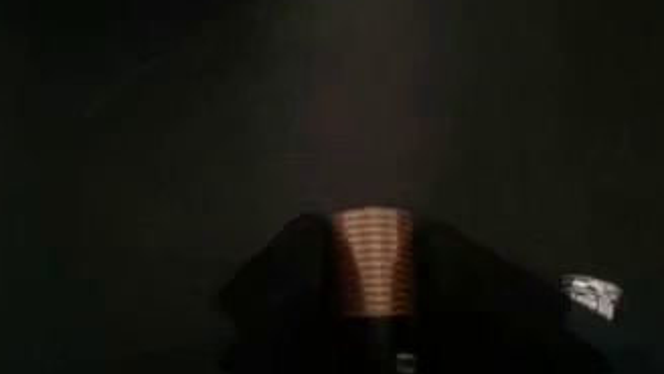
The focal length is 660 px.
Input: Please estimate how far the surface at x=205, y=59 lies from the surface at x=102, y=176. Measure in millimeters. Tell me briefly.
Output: As the crow flies, the surface at x=205, y=59 to the surface at x=102, y=176 is 28 millimeters.
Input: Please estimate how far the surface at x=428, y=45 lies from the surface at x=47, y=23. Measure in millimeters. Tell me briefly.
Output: As the crow flies, the surface at x=428, y=45 to the surface at x=47, y=23 is 71 millimeters.
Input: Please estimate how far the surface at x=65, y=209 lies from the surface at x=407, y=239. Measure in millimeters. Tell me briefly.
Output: As the crow flies, the surface at x=65, y=209 to the surface at x=407, y=239 is 56 millimeters.
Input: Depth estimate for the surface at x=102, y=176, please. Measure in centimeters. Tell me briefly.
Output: The surface at x=102, y=176 appears at a camera distance of 10.9 centimeters.
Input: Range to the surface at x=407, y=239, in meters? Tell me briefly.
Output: The surface at x=407, y=239 appears at a camera distance of 0.102 meters.
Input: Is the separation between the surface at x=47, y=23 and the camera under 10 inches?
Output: yes
